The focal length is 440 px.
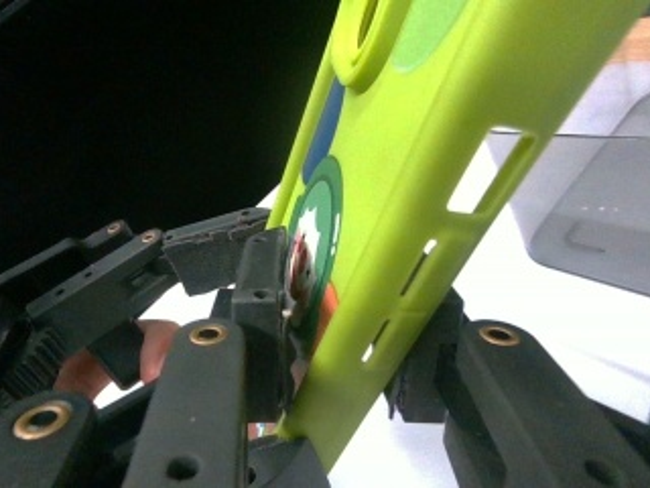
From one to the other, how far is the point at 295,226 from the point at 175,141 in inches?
32.42

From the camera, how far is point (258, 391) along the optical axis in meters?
0.08

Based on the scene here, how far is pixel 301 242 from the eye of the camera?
105mm

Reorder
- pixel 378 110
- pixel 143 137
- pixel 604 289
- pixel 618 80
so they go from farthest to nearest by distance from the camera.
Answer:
pixel 143 137 > pixel 618 80 > pixel 604 289 > pixel 378 110

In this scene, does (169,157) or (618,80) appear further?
(169,157)

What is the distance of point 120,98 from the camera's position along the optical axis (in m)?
0.78

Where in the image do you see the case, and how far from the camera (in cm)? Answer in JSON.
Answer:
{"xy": [423, 204], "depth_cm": 4.4}

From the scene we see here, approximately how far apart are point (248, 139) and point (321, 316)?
2.995 ft

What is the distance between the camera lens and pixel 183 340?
0.08 m

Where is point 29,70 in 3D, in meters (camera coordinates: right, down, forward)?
(-0.499, -0.294, 0.697)

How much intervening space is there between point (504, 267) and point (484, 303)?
0.03 metres

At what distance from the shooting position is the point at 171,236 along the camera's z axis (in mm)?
142

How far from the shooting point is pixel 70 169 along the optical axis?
0.76 metres

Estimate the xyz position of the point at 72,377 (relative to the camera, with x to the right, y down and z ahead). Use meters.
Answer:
(-0.086, 0.046, 0.143)

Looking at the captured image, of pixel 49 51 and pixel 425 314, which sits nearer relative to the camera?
pixel 425 314

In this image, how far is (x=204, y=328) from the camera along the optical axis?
83mm

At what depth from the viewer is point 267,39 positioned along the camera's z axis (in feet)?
3.00

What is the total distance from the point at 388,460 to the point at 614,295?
0.464 feet
